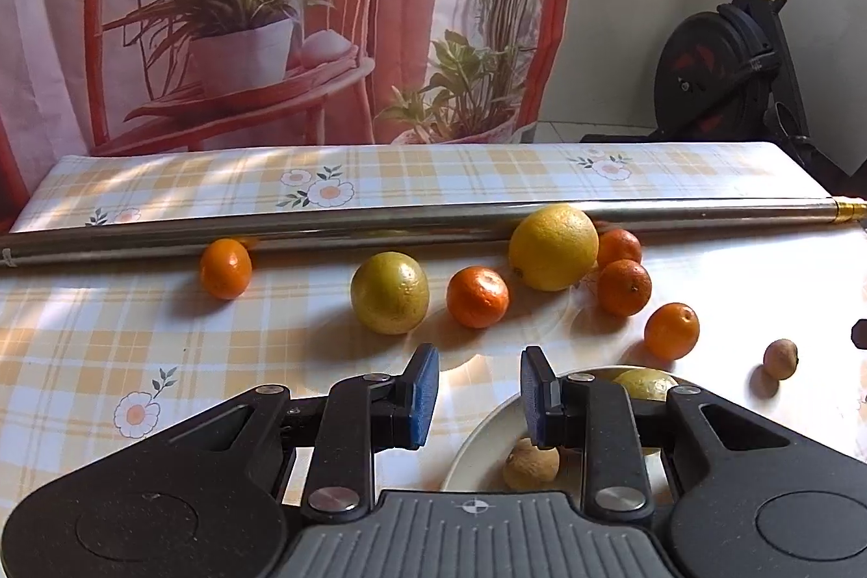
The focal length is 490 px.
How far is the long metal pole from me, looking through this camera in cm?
33.9 centimeters
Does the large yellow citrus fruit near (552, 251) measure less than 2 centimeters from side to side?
no
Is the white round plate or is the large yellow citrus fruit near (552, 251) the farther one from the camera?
the large yellow citrus fruit
